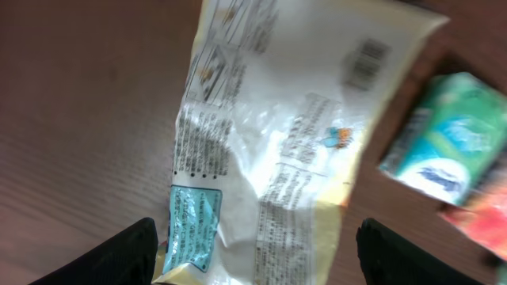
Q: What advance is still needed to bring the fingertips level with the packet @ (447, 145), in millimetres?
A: 68 millimetres.
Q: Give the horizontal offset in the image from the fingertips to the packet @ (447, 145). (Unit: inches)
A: 4.6 inches right.
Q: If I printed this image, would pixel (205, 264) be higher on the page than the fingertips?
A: No.
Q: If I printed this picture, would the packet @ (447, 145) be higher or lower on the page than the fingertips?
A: Higher.
